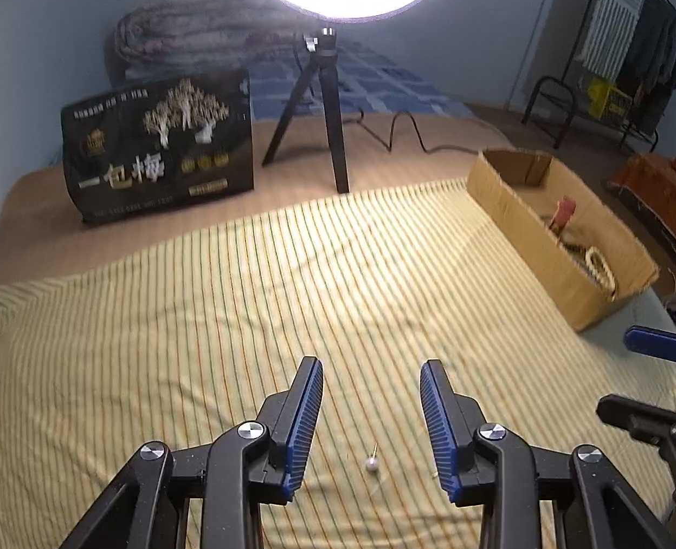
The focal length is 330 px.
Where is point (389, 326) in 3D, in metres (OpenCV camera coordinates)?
(0.043, 0.044, 0.277)

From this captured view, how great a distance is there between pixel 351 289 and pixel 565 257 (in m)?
0.216

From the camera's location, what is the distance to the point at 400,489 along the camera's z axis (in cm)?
18.9

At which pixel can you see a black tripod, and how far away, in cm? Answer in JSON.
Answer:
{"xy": [334, 122], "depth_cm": 36.9}

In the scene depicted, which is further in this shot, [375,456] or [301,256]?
[301,256]

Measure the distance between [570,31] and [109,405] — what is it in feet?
8.960

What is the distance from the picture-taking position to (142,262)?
0.298 metres

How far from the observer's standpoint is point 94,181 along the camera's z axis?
29.6 centimetres

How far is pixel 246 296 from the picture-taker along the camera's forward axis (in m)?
0.287

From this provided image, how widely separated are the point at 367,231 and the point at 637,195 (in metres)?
1.668

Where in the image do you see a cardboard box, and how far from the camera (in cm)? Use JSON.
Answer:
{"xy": [531, 229], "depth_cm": 31.6}

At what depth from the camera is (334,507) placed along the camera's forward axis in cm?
18.0

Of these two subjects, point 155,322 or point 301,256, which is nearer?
point 155,322

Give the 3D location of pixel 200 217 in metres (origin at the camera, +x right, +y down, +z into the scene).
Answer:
(-0.158, -0.065, 0.355)

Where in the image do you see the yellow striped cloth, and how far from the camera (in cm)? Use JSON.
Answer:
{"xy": [206, 310], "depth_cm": 27.3}

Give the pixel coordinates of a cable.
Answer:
(417, 133)

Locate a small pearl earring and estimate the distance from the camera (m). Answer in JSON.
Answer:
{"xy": [372, 463], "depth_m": 0.199}

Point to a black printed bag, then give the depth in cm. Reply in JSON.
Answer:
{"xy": [157, 148], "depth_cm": 31.4}

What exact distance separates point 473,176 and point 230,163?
0.308 metres

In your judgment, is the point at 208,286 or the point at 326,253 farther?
the point at 326,253

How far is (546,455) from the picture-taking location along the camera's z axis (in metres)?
0.060

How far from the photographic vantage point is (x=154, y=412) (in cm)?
20.8

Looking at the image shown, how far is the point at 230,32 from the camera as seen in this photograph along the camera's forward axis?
0.820 metres
